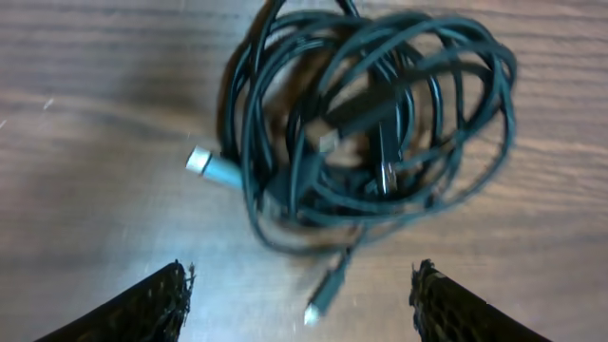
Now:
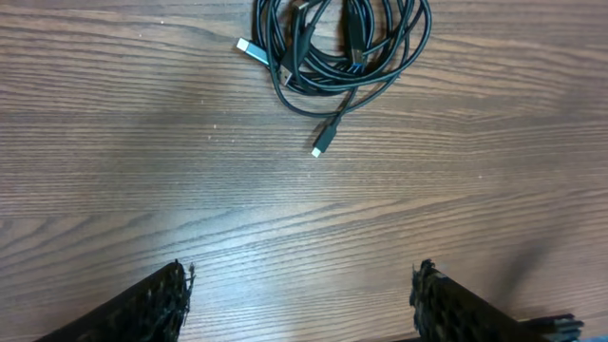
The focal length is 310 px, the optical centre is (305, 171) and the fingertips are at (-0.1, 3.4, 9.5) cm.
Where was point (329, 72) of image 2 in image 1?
[339, 197]
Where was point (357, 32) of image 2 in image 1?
[391, 137]
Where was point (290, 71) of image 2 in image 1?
[282, 205]
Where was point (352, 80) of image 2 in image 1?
[374, 210]
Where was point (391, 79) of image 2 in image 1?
[431, 205]
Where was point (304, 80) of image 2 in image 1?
[302, 216]
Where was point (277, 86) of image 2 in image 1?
[256, 220]
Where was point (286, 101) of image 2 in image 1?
[269, 240]
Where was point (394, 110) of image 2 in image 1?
[423, 234]
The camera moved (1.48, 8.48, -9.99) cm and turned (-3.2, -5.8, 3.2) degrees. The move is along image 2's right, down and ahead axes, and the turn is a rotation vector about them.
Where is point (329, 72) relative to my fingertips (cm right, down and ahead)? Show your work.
Same point in image 1: (339, 197)
Lens distortion: small
Corrected for the turn = (339, 197) rotated by (3.2, 5.8, -3.2) degrees = (372, 177)
Shift in y = 177 - 72 = 105 px
Pixels from centre = 177 - 171 = 6 px
Depth = (focal length * move down - pixels from centre * move ahead) / shift = (310 * 8.48 - 6 * (-9.99)) / 105 = (2628.8 - (-59.94)) / 105 = 2688.74 / 105 = 25.6 cm
Right of the camera = (x - centre x) * depth / focal length = (329 - 305) * 25.6 / 310 = 2.0 cm
Down from the camera = (y - centre y) * depth / focal length = (72 - 171) * 25.6 / 310 = -8.2 cm
From the fingertips = (right, down, depth) - fingertips = (2.0, -8.2, 25.6) - (-0.1, 3.4, 9.5) = (2.1, -11.6, 16.1) cm
Is that point where the fingertips would close? no
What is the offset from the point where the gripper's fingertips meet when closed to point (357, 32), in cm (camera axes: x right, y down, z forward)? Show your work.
Same point in image 1: (391, 137)
Lens distortion: small
Corrected for the turn = (391, 137) rotated by (3.2, 5.8, -3.2) degrees = (424, 112)
Shift in y = 112 - 32 = 80 px
Pixels from centre = 112 - 171 = -59 px
Depth = (focal length * move down - pixels from centre * move ahead) / shift = (310 * 8.48 - (-59) * (-9.99)) / 80 = (2628.8 - 589.41) / 80 = 2039.39 / 80 = 25.5 cm
Right of the camera = (x - centre x) * depth / focal length = (357 - 305) * 25.5 / 310 = 4.3 cm
Down from the camera = (y - centre y) * depth / focal length = (32 - 171) * 25.5 / 310 = -11.4 cm
From the fingertips = (right, down, depth) - fingertips = (4.3, -11.4, 25.5) - (-0.1, 3.4, 9.5) = (4.4, -14.8, 16.0) cm
Is that point where the fingertips would close? no
